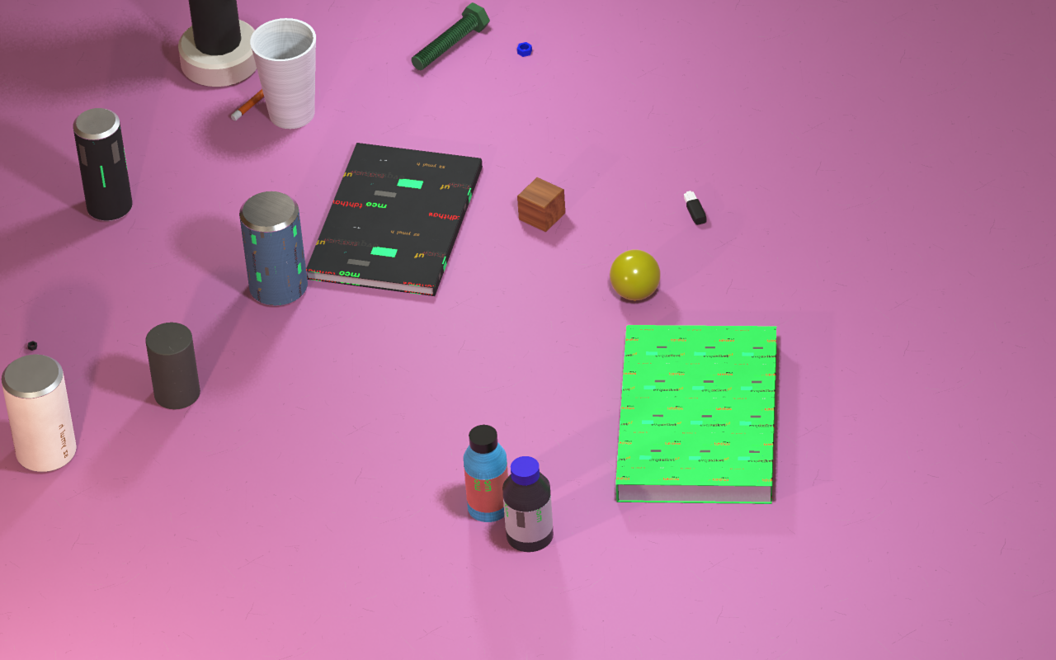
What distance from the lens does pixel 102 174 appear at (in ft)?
15.804

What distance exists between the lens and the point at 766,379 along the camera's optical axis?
4597 millimetres

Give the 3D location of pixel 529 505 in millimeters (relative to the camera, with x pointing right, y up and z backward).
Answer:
(1, -183, -4420)

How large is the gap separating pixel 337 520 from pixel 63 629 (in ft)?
1.035

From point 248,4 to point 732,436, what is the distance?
965 millimetres

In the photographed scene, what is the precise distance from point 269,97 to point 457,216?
0.940ft

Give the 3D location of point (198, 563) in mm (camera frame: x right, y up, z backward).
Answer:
(-349, -247, -4484)

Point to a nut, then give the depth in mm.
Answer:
(524, 49), 5053 mm

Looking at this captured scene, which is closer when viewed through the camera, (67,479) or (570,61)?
(67,479)

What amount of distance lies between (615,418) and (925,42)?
0.713m

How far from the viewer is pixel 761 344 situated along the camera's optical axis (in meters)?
4.635

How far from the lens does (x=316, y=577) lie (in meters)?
4.461

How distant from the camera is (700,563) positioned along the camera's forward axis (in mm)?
4447

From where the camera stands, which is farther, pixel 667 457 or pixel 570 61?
pixel 570 61

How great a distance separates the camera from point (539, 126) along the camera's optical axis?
4953 mm

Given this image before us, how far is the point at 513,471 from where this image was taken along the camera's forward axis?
14.472 ft

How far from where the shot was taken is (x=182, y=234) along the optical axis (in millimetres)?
4851

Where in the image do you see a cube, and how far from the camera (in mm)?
(541, 204), 4800 mm
